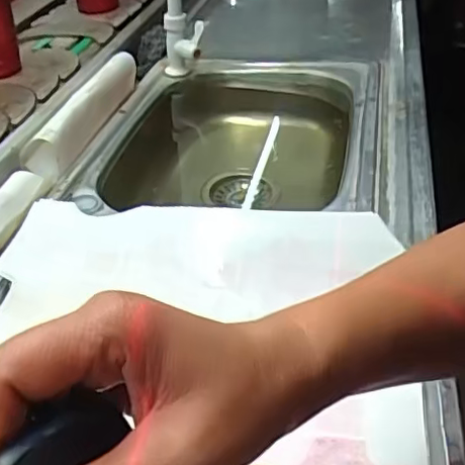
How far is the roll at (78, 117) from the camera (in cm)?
81.4
